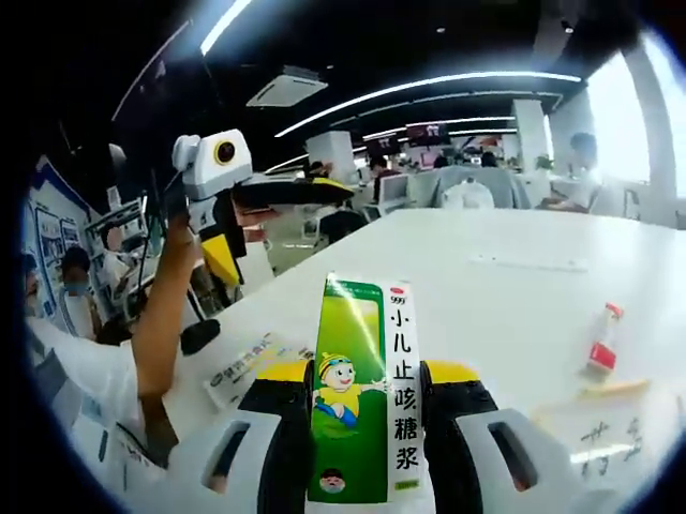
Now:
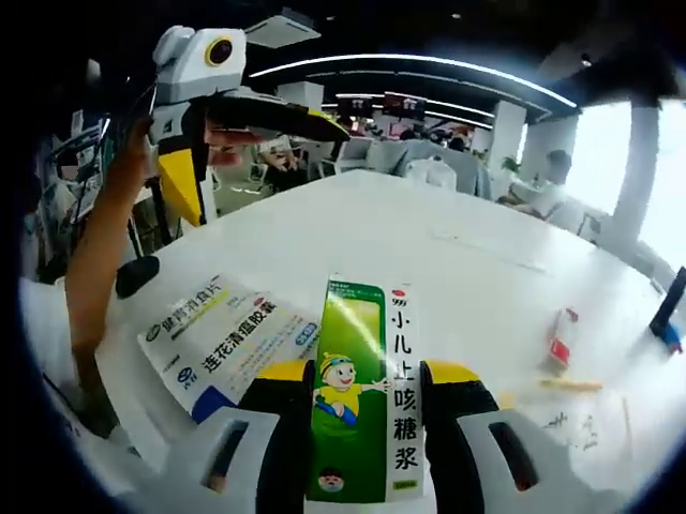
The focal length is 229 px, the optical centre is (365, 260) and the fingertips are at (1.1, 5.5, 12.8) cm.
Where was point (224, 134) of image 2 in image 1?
[252, 215]
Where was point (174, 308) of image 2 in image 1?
[234, 361]
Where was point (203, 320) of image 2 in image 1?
[257, 368]
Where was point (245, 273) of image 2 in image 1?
[294, 328]
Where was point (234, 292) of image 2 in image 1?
[282, 345]
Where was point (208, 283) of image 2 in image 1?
[261, 339]
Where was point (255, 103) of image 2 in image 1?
[269, 185]
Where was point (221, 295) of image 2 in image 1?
[272, 348]
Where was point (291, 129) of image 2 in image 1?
[305, 199]
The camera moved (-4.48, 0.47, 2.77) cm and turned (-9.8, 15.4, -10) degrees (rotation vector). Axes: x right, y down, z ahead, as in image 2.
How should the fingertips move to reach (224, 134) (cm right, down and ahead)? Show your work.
Match in image 1: (252, 215)
Lens distortion: too large to triangulate
Depth by eye: about 17.5 cm
Right of the camera: about -14.6 cm
Down from the camera: about -13.1 cm
From the fingertips = (right, down, depth) - fingertips = (-14.6, -13.1, 17.5) - (1.1, 5.5, 12.8) = (-15.7, -18.6, 4.7) cm
If I closed now, would that point be between the fingertips? no
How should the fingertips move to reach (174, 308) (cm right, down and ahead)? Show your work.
Match in image 1: (234, 361)
Lens distortion: too large to triangulate
Depth by eye: about 14.6 cm
Right of the camera: about -17.0 cm
Down from the camera: about 4.3 cm
From the fingertips = (right, down, depth) - fingertips = (-17.0, 4.3, 14.6) - (1.1, 5.5, 12.8) = (-18.1, -1.2, 1.8) cm
If I closed now, would that point be between the fingertips? no
